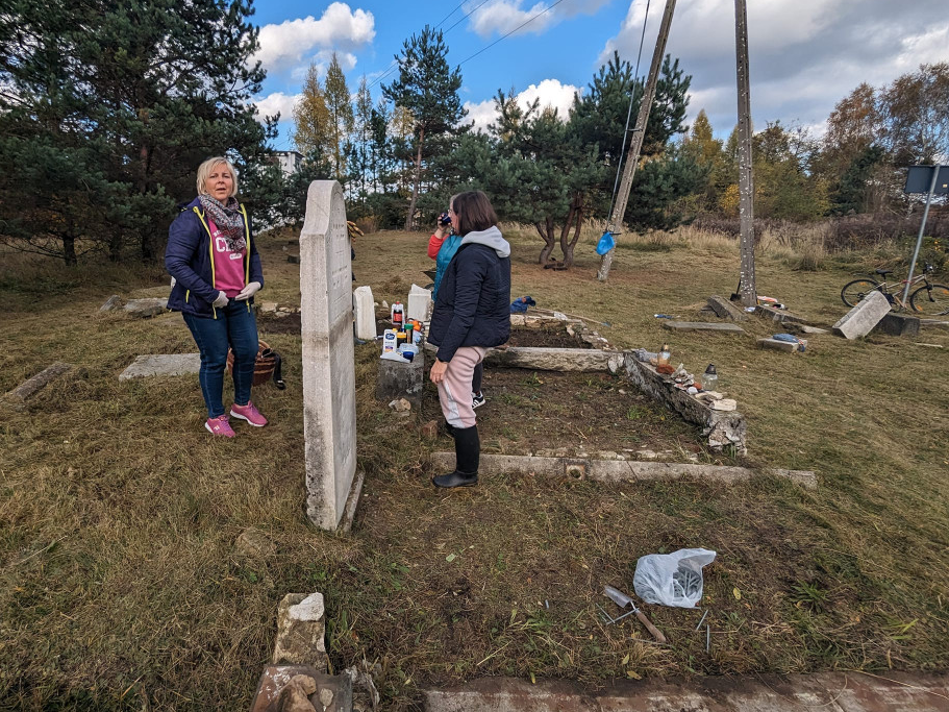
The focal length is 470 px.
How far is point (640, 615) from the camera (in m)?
2.31
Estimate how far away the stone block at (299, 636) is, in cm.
190.0
